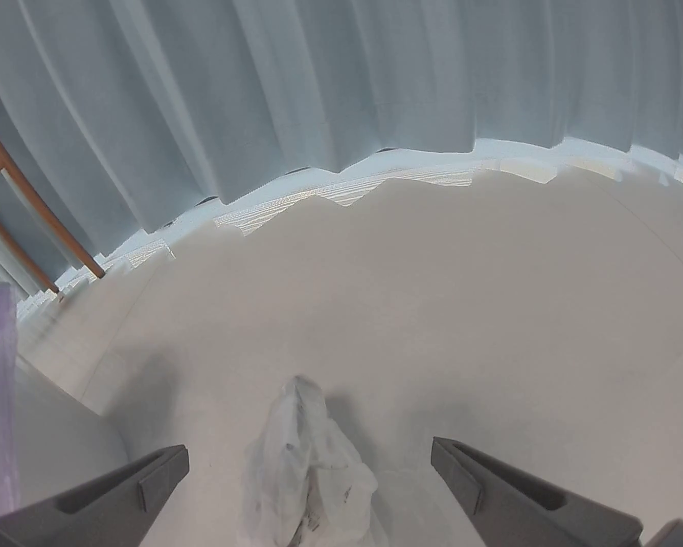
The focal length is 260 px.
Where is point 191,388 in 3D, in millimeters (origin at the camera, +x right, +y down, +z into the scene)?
(-145, 108, 216)

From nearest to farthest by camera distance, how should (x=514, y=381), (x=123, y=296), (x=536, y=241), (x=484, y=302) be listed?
(x=514, y=381), (x=484, y=302), (x=536, y=241), (x=123, y=296)

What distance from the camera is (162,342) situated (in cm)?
27.6

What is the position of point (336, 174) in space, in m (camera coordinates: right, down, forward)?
(-0.007, -0.196, 0.520)

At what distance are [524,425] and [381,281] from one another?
0.596ft

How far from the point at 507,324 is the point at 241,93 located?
520 mm

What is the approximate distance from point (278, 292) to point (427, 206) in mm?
240

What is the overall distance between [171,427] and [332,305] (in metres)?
0.197

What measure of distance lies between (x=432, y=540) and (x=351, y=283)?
0.232m

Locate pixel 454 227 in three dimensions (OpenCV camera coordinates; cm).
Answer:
(14.0, -5.9, 32.3)

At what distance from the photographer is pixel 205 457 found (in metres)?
0.160

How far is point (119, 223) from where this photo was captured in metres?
0.516

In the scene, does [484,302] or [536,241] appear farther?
[536,241]

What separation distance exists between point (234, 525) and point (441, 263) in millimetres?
295

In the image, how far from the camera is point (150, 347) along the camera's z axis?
275mm

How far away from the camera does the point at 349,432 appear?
6.29 inches

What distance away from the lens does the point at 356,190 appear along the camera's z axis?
0.472m

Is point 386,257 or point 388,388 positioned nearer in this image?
point 388,388

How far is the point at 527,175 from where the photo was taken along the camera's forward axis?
15.80 inches

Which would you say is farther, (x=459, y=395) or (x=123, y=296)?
(x=123, y=296)

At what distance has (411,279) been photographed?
0.881 ft

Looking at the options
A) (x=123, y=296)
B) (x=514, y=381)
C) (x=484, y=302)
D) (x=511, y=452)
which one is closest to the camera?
(x=511, y=452)

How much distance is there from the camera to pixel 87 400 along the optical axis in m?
0.222
